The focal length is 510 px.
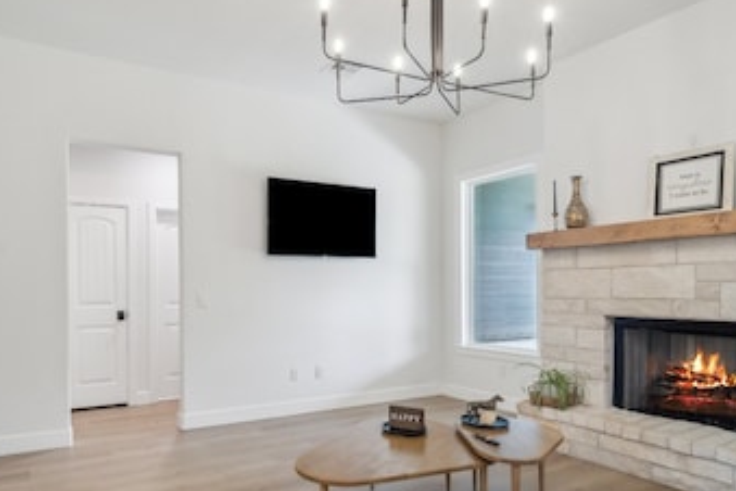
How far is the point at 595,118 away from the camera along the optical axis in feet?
13.8

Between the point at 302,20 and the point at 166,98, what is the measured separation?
1338 millimetres

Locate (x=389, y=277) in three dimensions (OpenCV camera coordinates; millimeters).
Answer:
(150, 350, 5311)

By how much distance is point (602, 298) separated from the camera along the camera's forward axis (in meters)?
3.96

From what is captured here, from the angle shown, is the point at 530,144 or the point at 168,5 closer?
the point at 168,5

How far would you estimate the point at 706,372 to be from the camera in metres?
3.60

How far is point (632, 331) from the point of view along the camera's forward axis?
12.8ft

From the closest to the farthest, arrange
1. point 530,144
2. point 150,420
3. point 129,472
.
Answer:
point 129,472, point 150,420, point 530,144

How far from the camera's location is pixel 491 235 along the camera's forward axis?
5509 mm

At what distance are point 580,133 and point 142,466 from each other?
397 centimetres

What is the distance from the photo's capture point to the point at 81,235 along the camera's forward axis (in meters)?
4.80

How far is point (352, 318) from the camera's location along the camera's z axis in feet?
16.5

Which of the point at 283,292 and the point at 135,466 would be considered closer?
the point at 135,466

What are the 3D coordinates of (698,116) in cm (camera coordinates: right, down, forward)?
(198, -77, 372)

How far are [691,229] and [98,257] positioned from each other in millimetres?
4897

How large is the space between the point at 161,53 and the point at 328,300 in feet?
8.36

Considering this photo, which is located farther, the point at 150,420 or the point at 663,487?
the point at 150,420

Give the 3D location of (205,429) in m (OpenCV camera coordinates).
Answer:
(-1.37, 1.52, 3.92)

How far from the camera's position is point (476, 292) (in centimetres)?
557

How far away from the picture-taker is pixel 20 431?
312 cm

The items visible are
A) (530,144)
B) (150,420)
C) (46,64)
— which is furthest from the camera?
(530,144)

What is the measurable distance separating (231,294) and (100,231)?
1.80 meters

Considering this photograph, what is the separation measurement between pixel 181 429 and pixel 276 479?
135 centimetres
